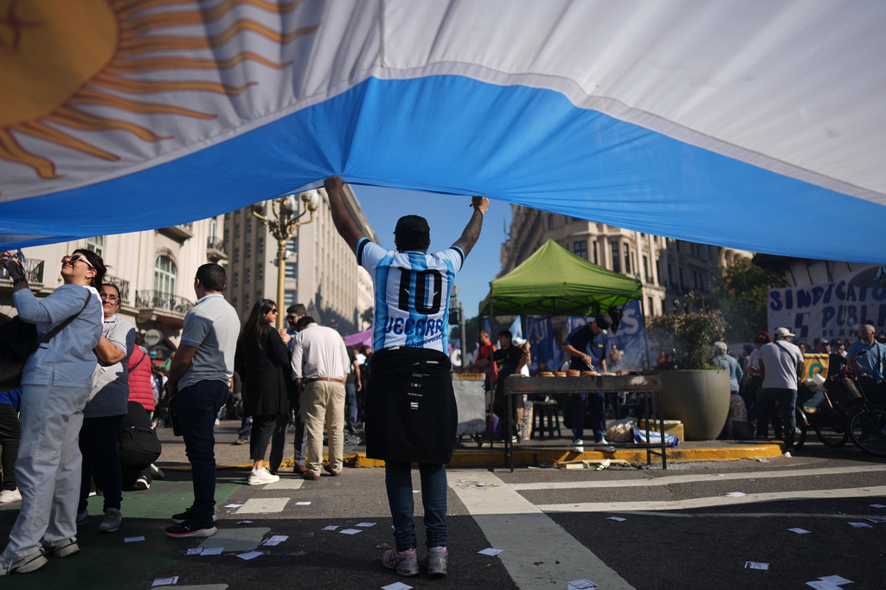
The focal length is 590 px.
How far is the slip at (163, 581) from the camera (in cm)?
276.5
